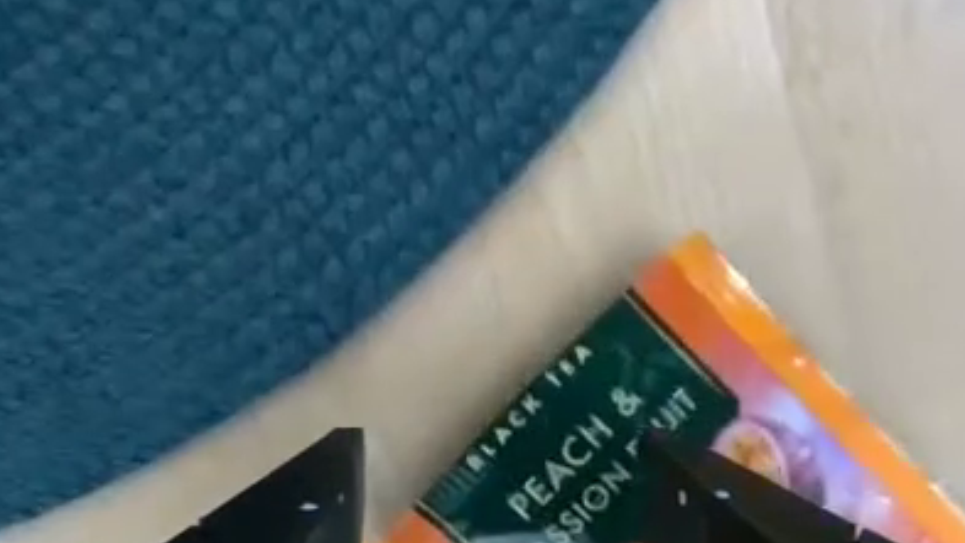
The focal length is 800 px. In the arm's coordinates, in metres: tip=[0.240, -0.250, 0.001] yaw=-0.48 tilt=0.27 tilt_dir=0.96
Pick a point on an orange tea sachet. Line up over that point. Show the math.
Orange tea sachet: pixel (590, 460)
Going straight down, the gripper lands at: (504, 458)
Offset right in the image ≈ 0.012 m
Offset up in the image ≈ -0.001 m
Image right, in the arm's axes = (cos(yaw), sin(yaw)) = (cos(-0.48), sin(-0.48)) = (0.887, -0.462)
Image up, in the arm's axes = (-sin(yaw), cos(yaw)) = (0.462, 0.887)
Move = offset right * image right + offset up * image up = 0.012 * (0.887, -0.462) + (-0.001) * (0.462, 0.887) = (0.010, -0.006) m
Target = tip + move = (0.240, -0.250) + (0.010, -0.006) = (0.250, -0.256) m
Distance to move = sqrt(0.010^2 + (-0.006)^2) = 0.012 m
Lined up to begin with (within 0.02 m)? 0.012 < 0.02, so yes
